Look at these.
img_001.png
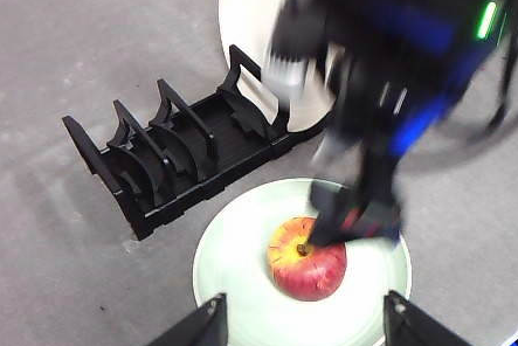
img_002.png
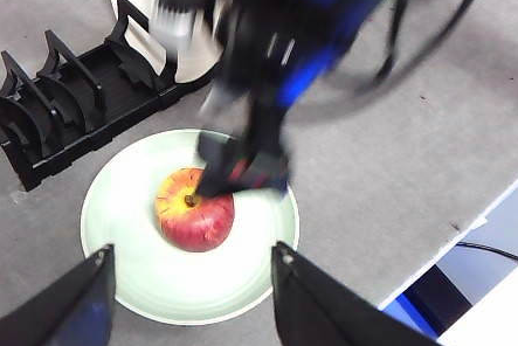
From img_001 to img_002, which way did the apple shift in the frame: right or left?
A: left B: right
A: left
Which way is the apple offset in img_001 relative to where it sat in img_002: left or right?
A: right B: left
A: right
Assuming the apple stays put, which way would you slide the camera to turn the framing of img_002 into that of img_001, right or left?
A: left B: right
A: left
